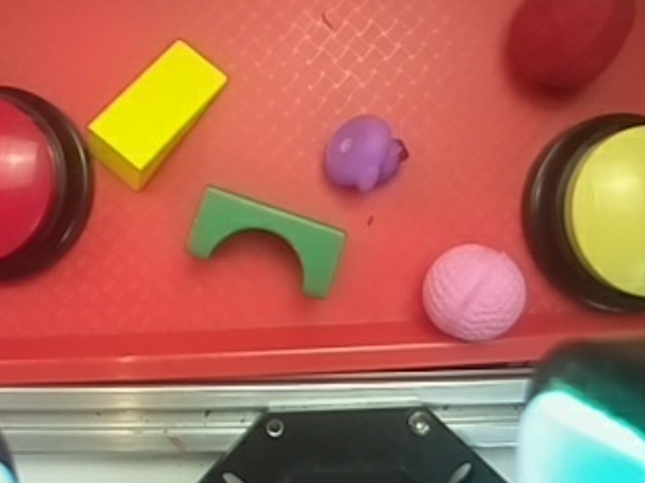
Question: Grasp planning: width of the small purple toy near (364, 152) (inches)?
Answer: 1.3 inches

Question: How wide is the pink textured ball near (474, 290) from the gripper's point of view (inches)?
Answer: 1.7 inches

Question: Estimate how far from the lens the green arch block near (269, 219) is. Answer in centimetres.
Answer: 27.1 centimetres

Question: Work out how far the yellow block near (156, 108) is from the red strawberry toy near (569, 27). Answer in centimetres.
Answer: 17.3 centimetres

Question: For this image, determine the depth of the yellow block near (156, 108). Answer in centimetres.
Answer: 28.7 centimetres

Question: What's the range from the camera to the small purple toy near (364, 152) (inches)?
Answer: 10.9 inches

